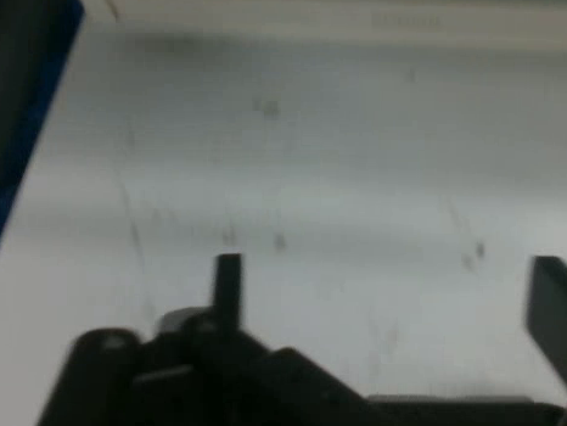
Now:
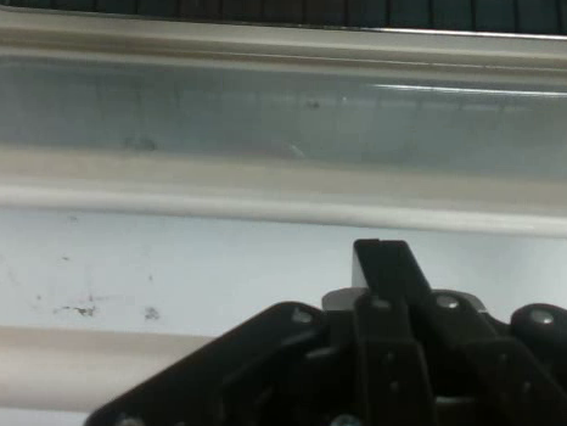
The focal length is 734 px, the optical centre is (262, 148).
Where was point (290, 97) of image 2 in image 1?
[392, 62]
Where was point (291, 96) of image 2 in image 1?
[393, 61]
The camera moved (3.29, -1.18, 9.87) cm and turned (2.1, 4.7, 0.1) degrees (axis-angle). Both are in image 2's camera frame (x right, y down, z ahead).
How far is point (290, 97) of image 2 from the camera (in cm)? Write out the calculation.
Same point in image 1: (392, 62)
Lens distortion: small
Without the rotation = (392, 62) rotated by (-2.1, -4.7, -0.1) degrees = (330, 90)
Disparity in x = 330 − 290 = 40 px
Pixels from centre = 330 − 262 = 68 px
Depth = (focal length × move right − pixels from centre × move ahead) / disparity = (734 × 3.29 − 68 × 9.87) / 40 = (2414.86 − 671.16) / 40 = 1743.7 / 40 = 43.6 cm
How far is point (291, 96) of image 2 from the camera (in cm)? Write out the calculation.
Same point in image 1: (393, 61)
Lens distortion: small
Without the rotation = (393, 61) rotated by (-2.1, -4.7, -0.1) degrees = (331, 89)
Disparity in x = 331 − 291 = 40 px
Pixels from centre = 331 − 262 = 69 px
Depth = (focal length × move right − pixels from centre × move ahead) / disparity = (734 × 3.29 − 69 × 9.87) / 40 = (2414.86 − 681.03) / 40 = 1733.83 / 40 = 43.3 cm
